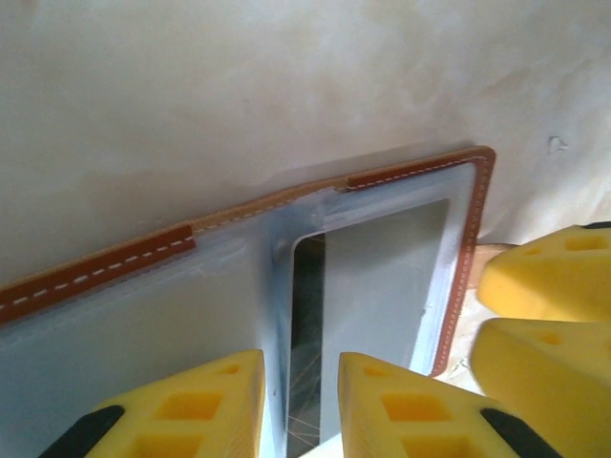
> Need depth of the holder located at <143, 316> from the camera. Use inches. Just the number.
3.3
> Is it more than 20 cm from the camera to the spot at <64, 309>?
Nope.
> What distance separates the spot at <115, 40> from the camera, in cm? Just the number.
6.3
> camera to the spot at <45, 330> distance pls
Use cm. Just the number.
7.5
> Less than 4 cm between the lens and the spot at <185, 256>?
Nope.
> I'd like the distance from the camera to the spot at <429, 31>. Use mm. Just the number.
94
